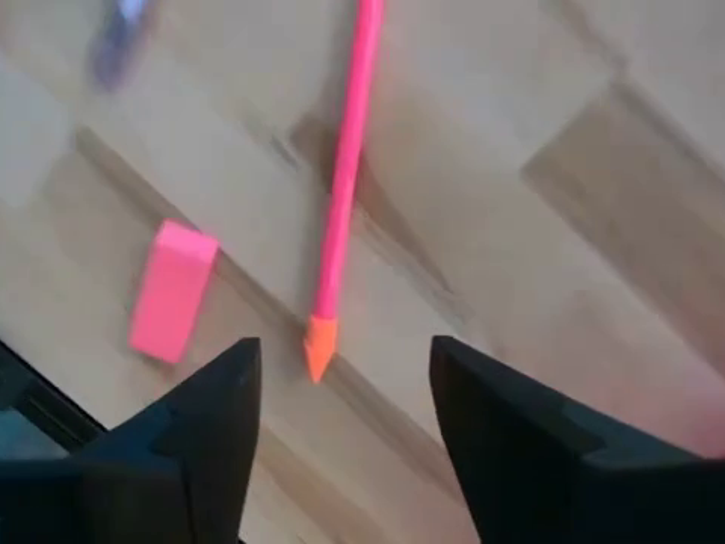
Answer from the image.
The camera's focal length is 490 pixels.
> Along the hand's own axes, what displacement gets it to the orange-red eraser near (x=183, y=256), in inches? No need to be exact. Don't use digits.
left: two inches / up: zero inches / forward: three inches
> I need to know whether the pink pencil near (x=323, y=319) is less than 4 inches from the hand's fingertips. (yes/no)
yes
